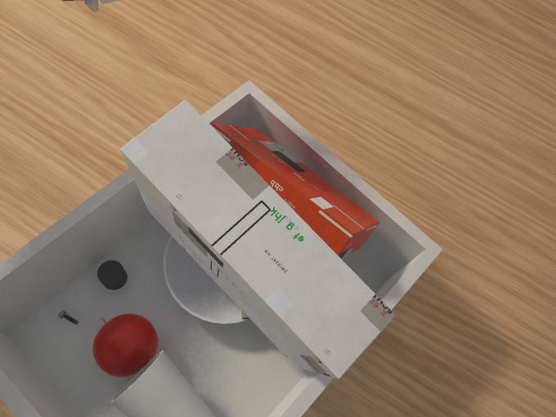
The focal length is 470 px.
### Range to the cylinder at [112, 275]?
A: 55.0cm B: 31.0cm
A

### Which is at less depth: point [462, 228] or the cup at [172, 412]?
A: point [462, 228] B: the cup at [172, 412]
B

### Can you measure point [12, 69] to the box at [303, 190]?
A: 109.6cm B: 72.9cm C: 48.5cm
C

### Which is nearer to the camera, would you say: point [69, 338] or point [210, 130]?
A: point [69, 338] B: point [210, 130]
B

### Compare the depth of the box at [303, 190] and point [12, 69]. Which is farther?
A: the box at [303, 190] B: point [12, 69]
B

